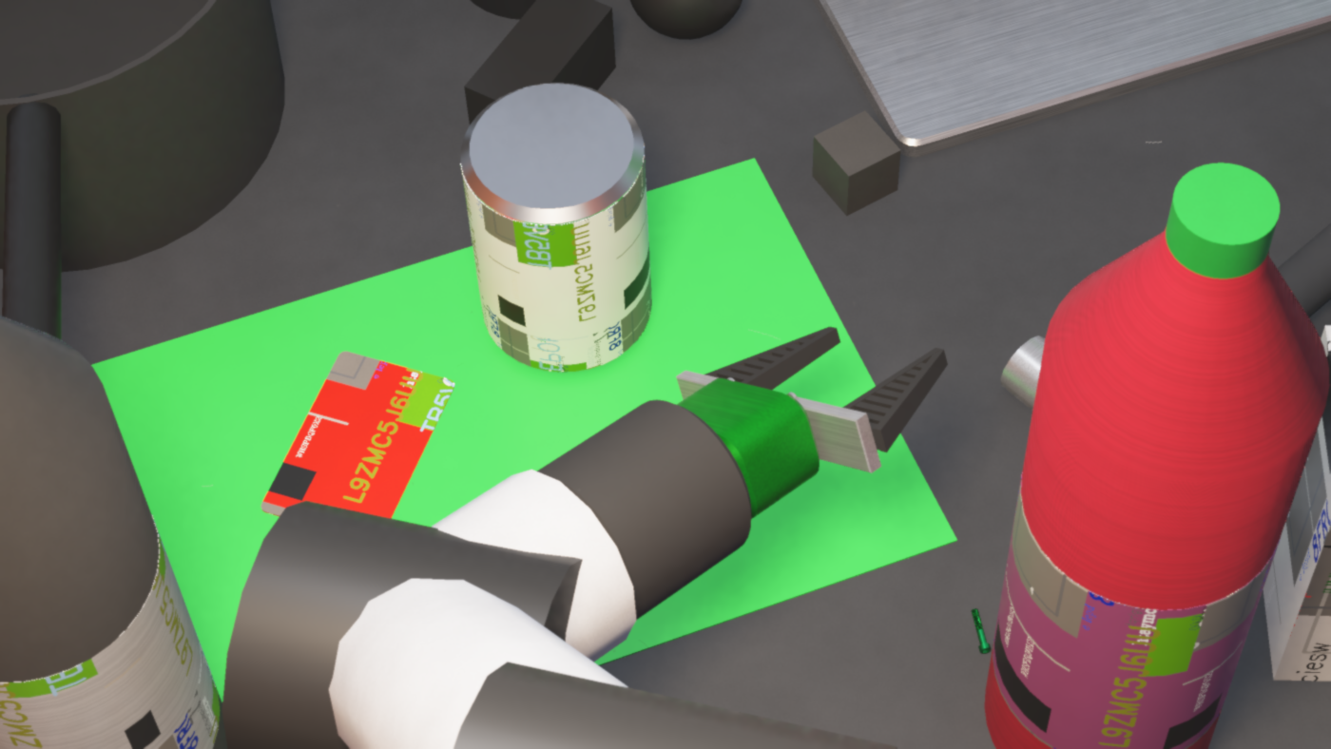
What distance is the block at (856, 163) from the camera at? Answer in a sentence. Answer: The block at (856, 163) appears at a camera distance of 107.8 centimetres.
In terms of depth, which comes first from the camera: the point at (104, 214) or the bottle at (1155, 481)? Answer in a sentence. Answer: Between the point at (104, 214) and the bottle at (1155, 481), the lens is nearest to the bottle at (1155, 481).
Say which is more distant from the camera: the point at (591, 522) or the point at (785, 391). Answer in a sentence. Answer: Out of the point at (591, 522) and the point at (785, 391), the one further from the camera is the point at (785, 391).
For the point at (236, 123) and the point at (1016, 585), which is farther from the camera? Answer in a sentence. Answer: Comparing how far the point at (236, 123) and the point at (1016, 585) are from the camera, the farther is the point at (236, 123).
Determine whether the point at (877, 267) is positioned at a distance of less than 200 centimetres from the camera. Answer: yes
